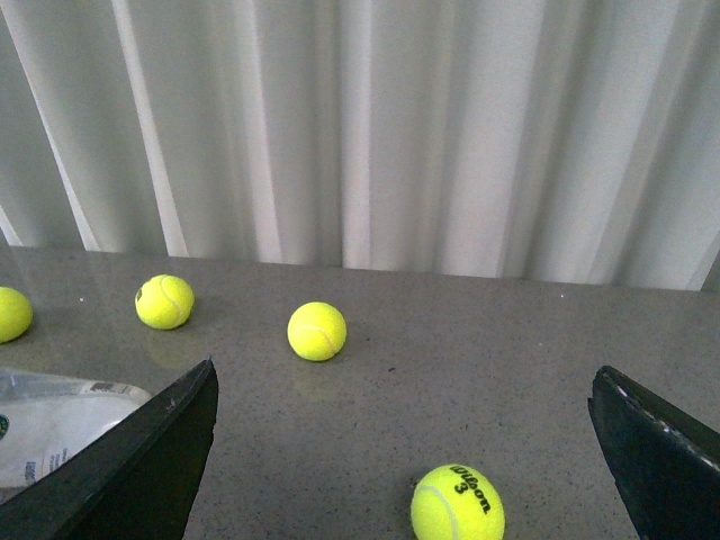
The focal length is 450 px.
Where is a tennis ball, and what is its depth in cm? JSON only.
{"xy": [456, 505], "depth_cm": 31.2}
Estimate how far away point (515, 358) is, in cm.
54.7
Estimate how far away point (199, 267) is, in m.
0.72
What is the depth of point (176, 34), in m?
0.58
